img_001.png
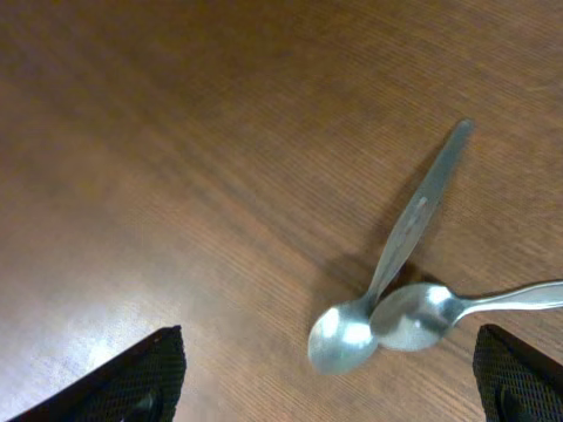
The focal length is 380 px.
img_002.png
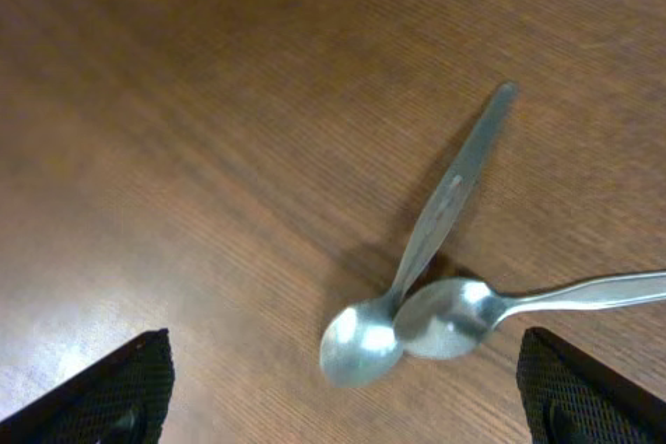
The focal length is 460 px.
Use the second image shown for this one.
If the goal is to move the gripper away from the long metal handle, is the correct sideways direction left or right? left
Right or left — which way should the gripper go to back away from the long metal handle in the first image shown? left
